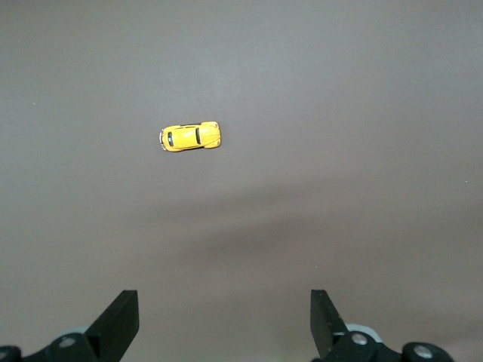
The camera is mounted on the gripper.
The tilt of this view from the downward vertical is 10 deg.
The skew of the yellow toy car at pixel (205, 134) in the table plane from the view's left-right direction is 5 deg.
